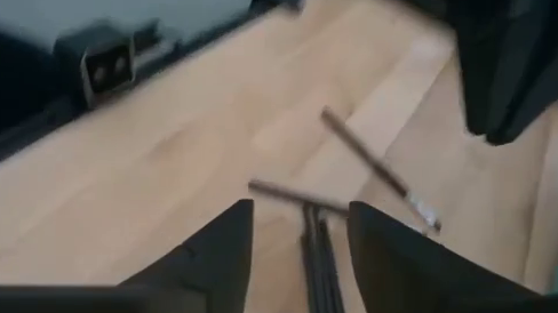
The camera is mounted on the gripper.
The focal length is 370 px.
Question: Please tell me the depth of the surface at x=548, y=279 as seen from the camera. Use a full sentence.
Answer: From the look of it, the surface at x=548, y=279 is 0.291m from the camera.

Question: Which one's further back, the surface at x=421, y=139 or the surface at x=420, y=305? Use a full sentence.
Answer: Of the surface at x=421, y=139 and the surface at x=420, y=305, the camera is farther from the surface at x=421, y=139.

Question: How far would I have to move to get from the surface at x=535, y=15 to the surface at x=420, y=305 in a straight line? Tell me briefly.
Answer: Straight-line distance, the surface at x=535, y=15 to the surface at x=420, y=305: 0.108m.

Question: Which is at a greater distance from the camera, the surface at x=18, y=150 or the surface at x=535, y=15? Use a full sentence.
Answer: Out of the surface at x=18, y=150 and the surface at x=535, y=15, the one further from the camera is the surface at x=18, y=150.

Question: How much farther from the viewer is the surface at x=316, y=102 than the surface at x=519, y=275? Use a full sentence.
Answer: The depth of the surface at x=316, y=102 exceeds that of the surface at x=519, y=275 by 0.063m.

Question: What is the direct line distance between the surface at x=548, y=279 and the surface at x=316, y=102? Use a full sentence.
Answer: The real-world distance between the surface at x=548, y=279 and the surface at x=316, y=102 is approximately 0.235m.

